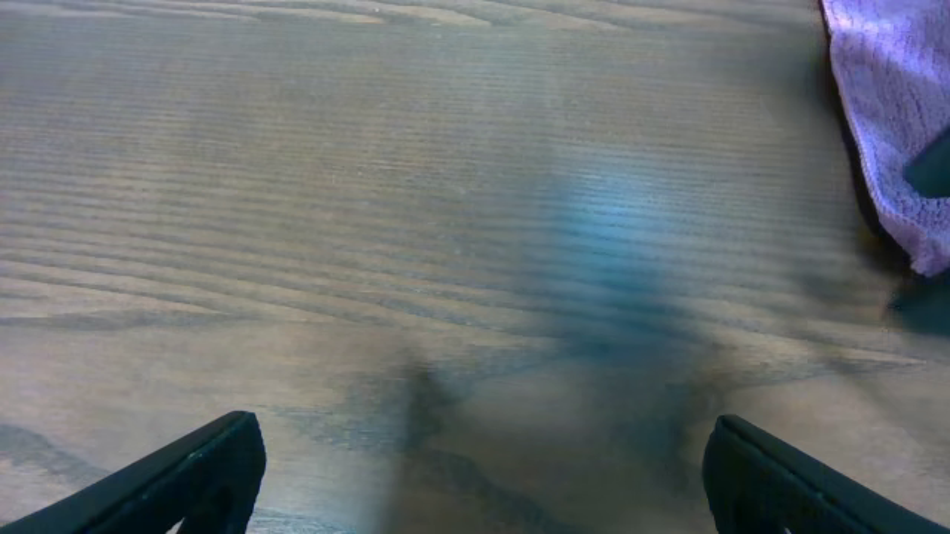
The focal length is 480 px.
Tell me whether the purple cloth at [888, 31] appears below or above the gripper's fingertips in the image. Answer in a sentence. In the image, the purple cloth at [888, 31] is above the gripper's fingertips.
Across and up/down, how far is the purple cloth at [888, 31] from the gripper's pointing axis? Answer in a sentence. The sideways and vertical offset from the gripper's axis to the purple cloth at [888, 31] is 211 mm right and 73 mm up.
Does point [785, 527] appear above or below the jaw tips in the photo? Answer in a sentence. In the photo, point [785, 527] is below the jaw tips.
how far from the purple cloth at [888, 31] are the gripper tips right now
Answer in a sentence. The purple cloth at [888, 31] is located 302 mm from the end effector's fingertips.
